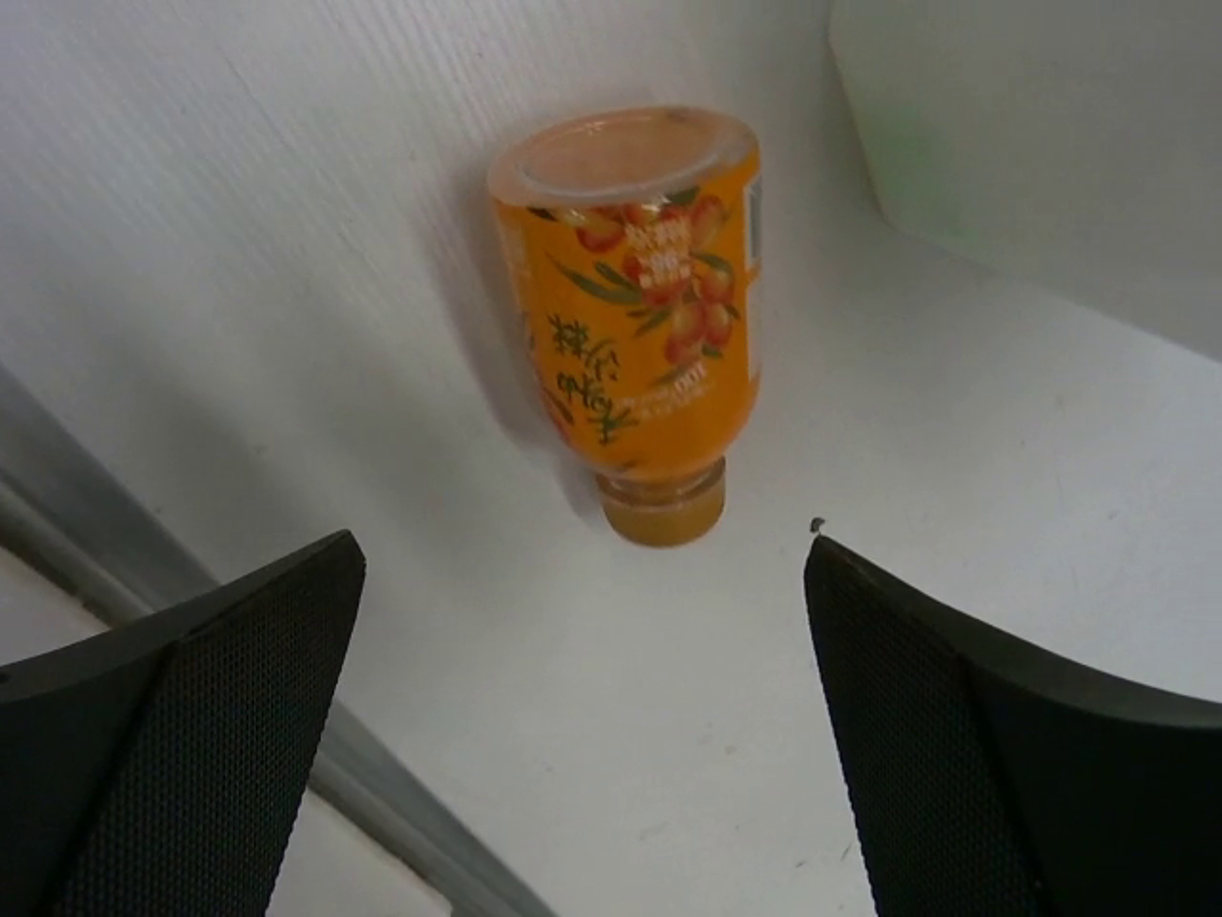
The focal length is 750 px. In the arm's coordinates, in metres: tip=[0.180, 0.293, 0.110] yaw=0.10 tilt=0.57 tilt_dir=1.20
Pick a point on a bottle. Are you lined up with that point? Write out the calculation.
Bottle: pixel (625, 209)
Spot straight below the gripper: (509, 418)
Error right in the picture ≈ 0.013 m
Error up in the picture ≈ 0.064 m
Picture right, in the arm's axes = (cos(yaw), sin(yaw)) = (cos(0.10), sin(0.10)) = (0.995, 0.100)
Picture up, in the arm's axes = (-sin(yaw), cos(yaw)) = (-0.100, 0.995)
Move = error right × picture right + error up × picture up = 0.013 × (0.995, 0.100) + 0.064 × (-0.100, 0.995) = (0.007, 0.065) m
Target = tip + move = (0.180, 0.293) + (0.007, 0.065) = (0.187, 0.358) m
Length of the move = √(0.007² + 0.065²) = 0.065 m
Lined up (within 0.02 m)? 0.065 ≥ 0.02, so no
